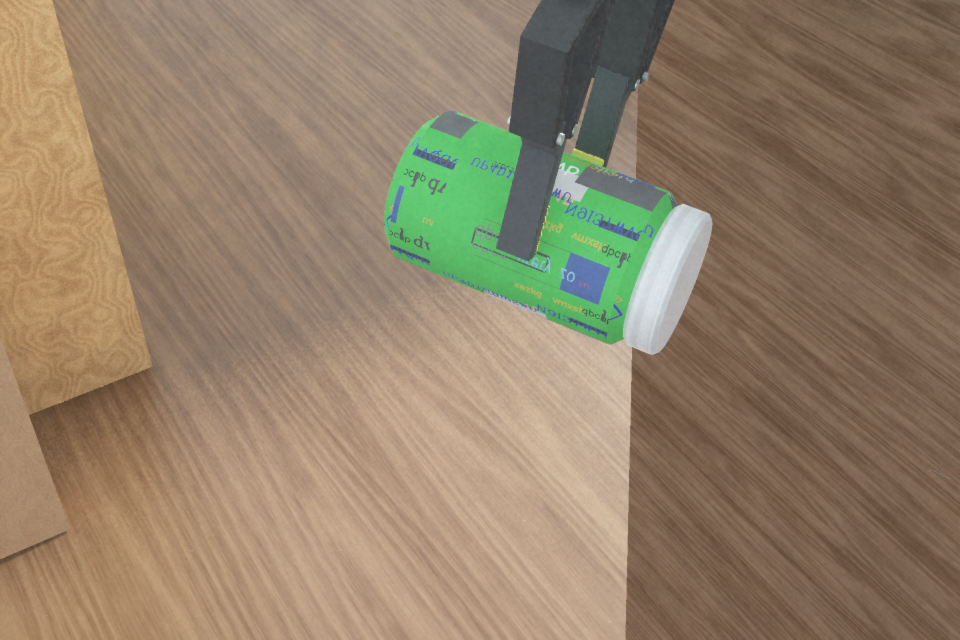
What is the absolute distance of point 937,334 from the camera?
695 millimetres

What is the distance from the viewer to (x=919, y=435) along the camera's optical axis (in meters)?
0.739

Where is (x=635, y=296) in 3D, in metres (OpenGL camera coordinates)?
(0.062, 0.009, -0.545)

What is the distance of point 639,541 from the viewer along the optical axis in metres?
1.111

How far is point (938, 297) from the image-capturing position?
2.246ft

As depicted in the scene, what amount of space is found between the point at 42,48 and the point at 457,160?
3.858 feet

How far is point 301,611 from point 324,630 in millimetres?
41

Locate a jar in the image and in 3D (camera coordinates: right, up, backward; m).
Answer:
[587,246], at (0.043, 0.029, -0.546)

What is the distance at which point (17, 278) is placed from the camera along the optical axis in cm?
174.2

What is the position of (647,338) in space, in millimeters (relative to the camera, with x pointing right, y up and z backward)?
(68, -8, -554)

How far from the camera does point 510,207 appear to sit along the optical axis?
0.538 metres

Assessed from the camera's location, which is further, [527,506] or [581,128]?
[527,506]

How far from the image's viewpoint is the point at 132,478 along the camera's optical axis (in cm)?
176.5

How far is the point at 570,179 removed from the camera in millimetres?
557

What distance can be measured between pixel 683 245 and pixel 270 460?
1.302 meters

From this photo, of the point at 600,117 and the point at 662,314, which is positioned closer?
the point at 662,314

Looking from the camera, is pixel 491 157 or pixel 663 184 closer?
pixel 491 157

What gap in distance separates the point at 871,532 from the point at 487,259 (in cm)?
37.3
